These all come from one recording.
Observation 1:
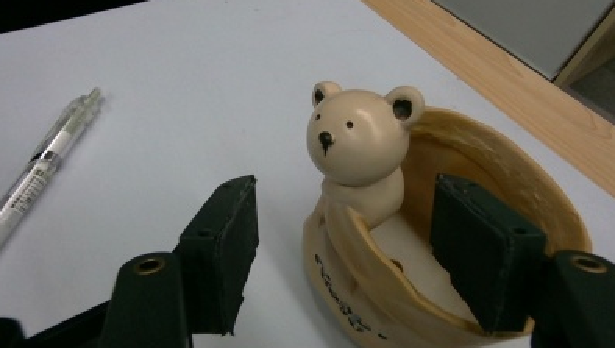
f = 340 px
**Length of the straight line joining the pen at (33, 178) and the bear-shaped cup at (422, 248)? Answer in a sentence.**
The distance separating the pen at (33, 178) and the bear-shaped cup at (422, 248) is roughly 19.9 centimetres.

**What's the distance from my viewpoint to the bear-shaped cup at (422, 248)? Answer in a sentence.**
The scene depth at the bear-shaped cup at (422, 248) is 16.7 centimetres.

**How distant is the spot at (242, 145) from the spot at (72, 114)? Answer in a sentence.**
The 3D distance between the spot at (72, 114) and the spot at (242, 145) comes to 9.9 centimetres.

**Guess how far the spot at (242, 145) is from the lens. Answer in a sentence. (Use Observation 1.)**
The spot at (242, 145) lies at roughly 20.5 centimetres from the camera.

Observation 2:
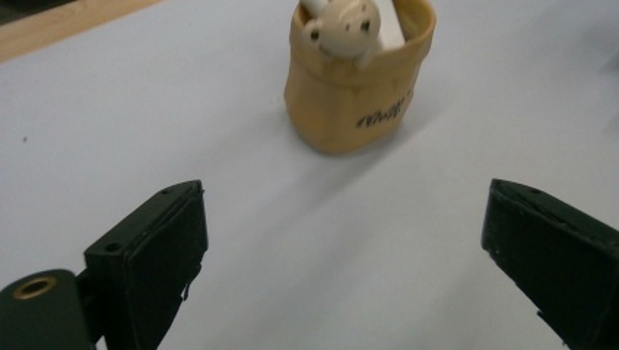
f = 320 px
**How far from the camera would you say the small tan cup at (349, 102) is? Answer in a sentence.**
From the viewpoint of this photo, the small tan cup at (349, 102) is 17.1 centimetres away.

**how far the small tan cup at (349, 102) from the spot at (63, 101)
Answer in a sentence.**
The vector from the small tan cup at (349, 102) to the spot at (63, 101) has a length of 21.8 centimetres.

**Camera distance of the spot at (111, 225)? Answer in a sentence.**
The range from the camera to the spot at (111, 225) is 18.3 centimetres.

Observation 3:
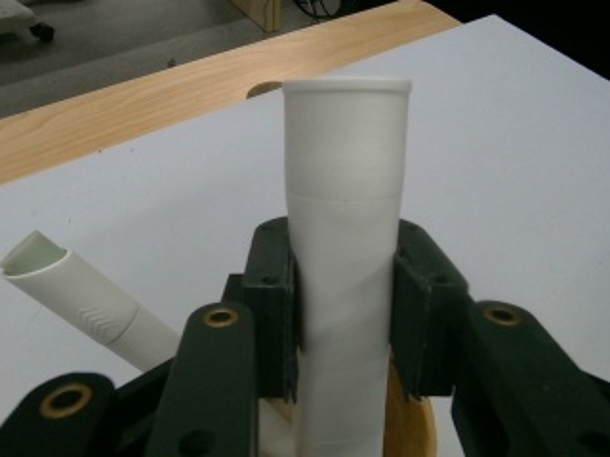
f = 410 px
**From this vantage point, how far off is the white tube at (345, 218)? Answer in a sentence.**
From where the picture was taken, the white tube at (345, 218) is about 7.9 centimetres away.

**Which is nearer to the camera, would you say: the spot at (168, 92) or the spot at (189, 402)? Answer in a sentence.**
In this photo, of the spot at (168, 92) and the spot at (189, 402), the one closer to the camera is the spot at (189, 402).

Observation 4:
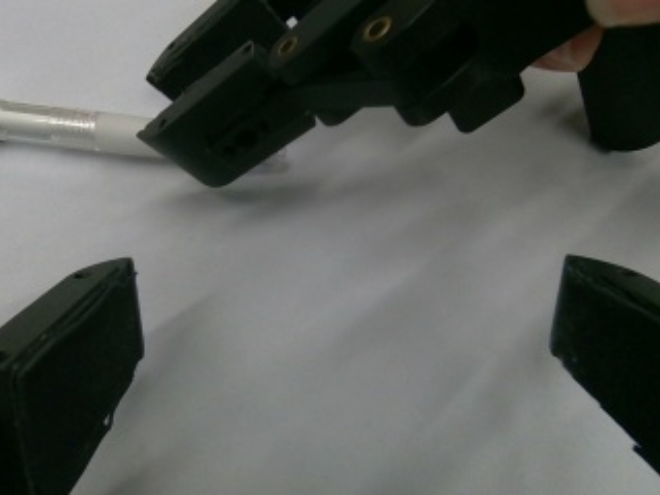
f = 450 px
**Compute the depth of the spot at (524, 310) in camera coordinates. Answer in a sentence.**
Along the camera's viewing axis, the spot at (524, 310) is 12.5 centimetres out.

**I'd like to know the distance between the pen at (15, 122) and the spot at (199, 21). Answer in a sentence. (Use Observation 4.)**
Measured in 3D, the distance from the pen at (15, 122) to the spot at (199, 21) is 6.1 centimetres.

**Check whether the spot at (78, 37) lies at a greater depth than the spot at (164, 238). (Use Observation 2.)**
yes

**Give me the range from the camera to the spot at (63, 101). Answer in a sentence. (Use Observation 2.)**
The z-distance from the camera to the spot at (63, 101) is 23.7 centimetres.

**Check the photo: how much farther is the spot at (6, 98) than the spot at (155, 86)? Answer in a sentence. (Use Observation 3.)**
The spot at (6, 98) is farther from the camera than the spot at (155, 86) by 86.8 centimetres.

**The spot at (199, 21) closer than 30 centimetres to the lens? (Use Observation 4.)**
yes

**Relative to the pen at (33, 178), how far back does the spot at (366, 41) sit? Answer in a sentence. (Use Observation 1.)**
How much farther the spot at (366, 41) is than the pen at (33, 178) from the camera: 9.8 centimetres.

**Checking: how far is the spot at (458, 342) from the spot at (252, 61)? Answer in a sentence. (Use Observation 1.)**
Going straight from the spot at (458, 342) to the spot at (252, 61) covers 22.5 centimetres.

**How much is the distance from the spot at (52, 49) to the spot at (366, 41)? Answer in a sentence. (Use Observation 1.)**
The 3D distance between the spot at (52, 49) and the spot at (366, 41) comes to 23.1 centimetres.

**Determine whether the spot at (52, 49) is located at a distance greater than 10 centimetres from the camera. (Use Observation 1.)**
yes

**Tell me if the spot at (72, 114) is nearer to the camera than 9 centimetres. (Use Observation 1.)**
no

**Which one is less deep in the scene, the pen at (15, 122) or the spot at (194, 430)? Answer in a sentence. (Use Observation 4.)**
Of the two, the pen at (15, 122) and the spot at (194, 430), the one nearest the camera is the spot at (194, 430).

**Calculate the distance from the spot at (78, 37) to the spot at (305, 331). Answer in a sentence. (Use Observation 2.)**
Measured point to point, the spot at (78, 37) and the spot at (305, 331) are 31.0 centimetres apart.

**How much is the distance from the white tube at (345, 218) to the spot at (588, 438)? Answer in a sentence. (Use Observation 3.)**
The distance from the white tube at (345, 218) to the spot at (588, 438) is 4.7 centimetres.

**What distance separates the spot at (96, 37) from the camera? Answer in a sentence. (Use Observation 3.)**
Measured from the camera, the spot at (96, 37) is 145.3 centimetres away.

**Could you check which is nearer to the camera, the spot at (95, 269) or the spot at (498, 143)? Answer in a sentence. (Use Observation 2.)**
Between the spot at (95, 269) and the spot at (498, 143), the one closer to the camera is the spot at (95, 269).

